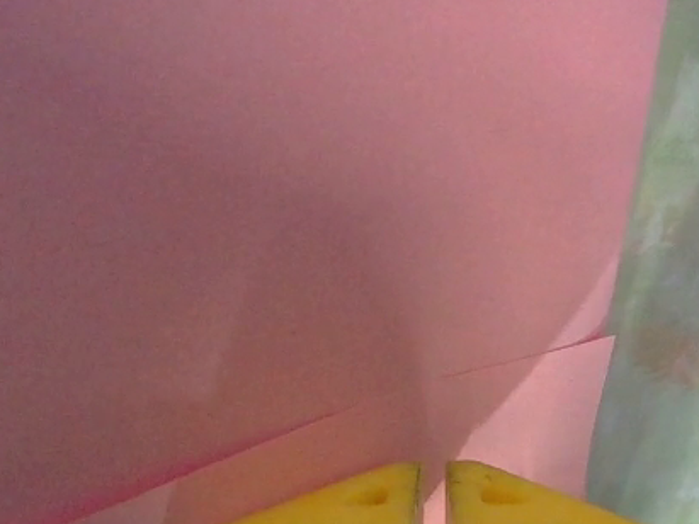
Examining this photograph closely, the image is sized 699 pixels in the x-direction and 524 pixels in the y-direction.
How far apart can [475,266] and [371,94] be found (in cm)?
3.1

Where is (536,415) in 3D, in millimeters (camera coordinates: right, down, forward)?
(33, 27, 115)

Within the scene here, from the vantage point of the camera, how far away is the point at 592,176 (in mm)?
106

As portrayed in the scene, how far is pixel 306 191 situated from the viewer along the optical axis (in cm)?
7.1

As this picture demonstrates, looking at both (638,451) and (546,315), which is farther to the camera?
(638,451)

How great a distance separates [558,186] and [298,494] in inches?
2.28

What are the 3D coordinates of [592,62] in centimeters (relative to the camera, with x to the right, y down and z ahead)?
(3.7, -3.1, 9.8)

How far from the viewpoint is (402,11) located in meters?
0.072

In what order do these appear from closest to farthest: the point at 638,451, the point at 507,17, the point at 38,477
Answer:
the point at 38,477 < the point at 507,17 < the point at 638,451

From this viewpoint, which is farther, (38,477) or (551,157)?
(551,157)

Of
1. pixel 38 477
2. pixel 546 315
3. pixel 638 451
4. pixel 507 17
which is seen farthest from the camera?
pixel 638 451

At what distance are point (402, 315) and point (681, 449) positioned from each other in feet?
0.412

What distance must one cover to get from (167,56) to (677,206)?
10.9cm

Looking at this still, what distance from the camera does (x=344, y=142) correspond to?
0.237 ft

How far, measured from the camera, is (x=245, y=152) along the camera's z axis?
0.214 feet

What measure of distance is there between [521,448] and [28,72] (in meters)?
0.094

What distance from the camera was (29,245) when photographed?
56mm

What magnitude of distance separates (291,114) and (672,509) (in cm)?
16.8

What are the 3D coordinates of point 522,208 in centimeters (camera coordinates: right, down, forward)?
(2.6, -0.8, 9.6)

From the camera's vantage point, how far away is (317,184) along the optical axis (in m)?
0.072

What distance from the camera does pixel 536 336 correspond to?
0.108 m

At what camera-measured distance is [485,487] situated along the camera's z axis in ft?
0.266
